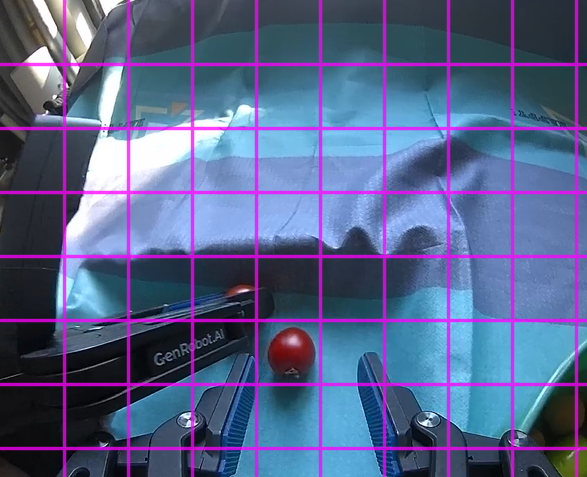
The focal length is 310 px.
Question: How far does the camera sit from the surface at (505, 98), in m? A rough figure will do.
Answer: 0.30 m

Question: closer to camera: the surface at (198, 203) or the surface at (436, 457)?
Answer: the surface at (436, 457)

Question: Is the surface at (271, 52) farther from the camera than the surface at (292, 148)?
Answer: yes

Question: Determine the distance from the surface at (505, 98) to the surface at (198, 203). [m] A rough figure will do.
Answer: 0.38 m

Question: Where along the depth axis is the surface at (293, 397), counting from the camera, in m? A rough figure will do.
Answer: 0.16 m

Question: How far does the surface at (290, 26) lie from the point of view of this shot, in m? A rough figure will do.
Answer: 0.37 m

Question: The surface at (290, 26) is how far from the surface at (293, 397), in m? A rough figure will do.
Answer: 0.45 m

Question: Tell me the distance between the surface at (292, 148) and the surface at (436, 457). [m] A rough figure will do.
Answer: 0.29 m

